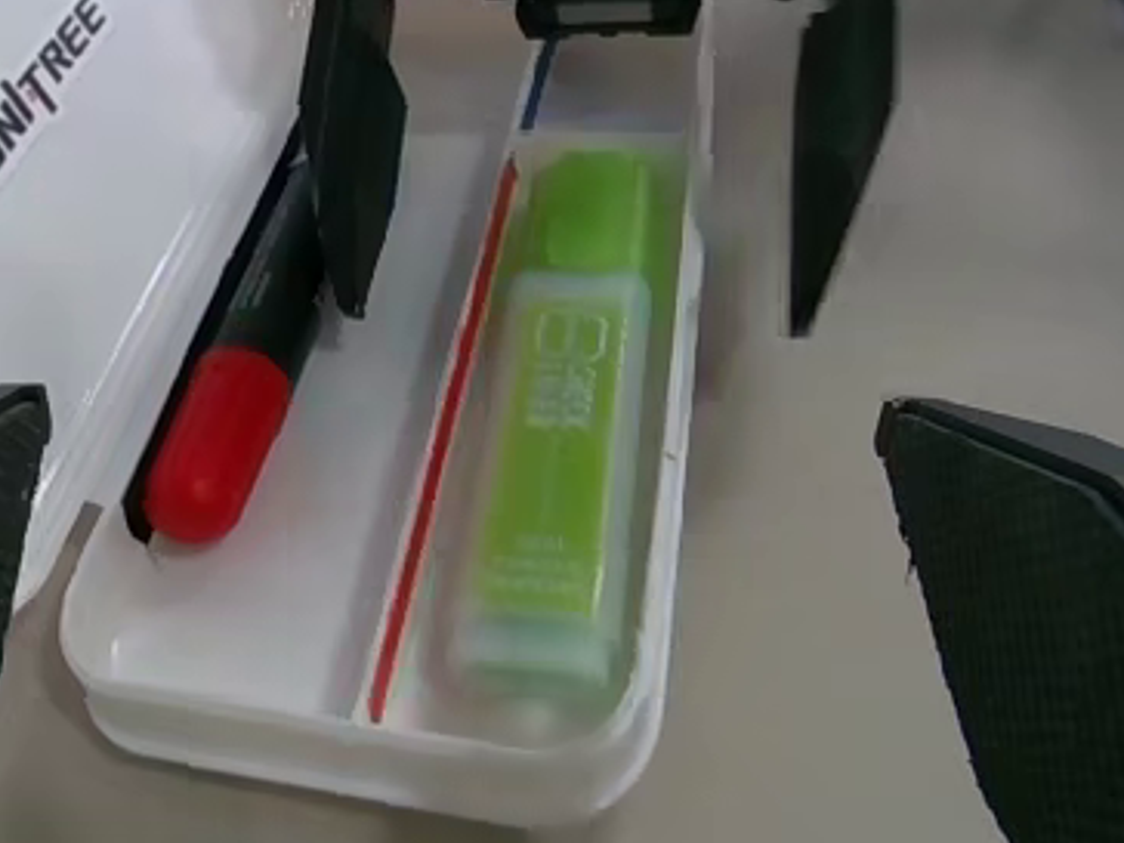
Q1. Given the red marker at (233, 412) and the green marker at (541, 622), return the one farther from the camera. Format: JSON
A1. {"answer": "red marker"}

Q2. Before I do anything, I need to know how wide the green marker at (541, 622) is. I need it in meters. Format: JSON
A2. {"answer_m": 0.025}

Q3. How far apart are the red marker at (233, 412) and the green marker at (541, 622) in real space, point to point, in meters? Format: JSON
A3. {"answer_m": 0.063}

